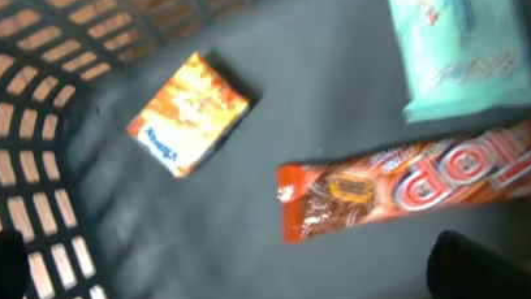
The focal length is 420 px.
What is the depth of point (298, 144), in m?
0.302
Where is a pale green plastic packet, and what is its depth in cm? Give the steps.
Pixel: (465, 52)
Edges: (396, 28), (517, 6)
Apparent span = sqrt((517 - 396)^2 + (28 - 6)^2) = 123 px
Real span: about 7.8 cm
Distance from the camera = focal length * real span / apparent span = 420 * 7.8 / 123 = 26.6 cm
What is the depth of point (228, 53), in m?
0.316
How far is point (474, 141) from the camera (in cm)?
27.4
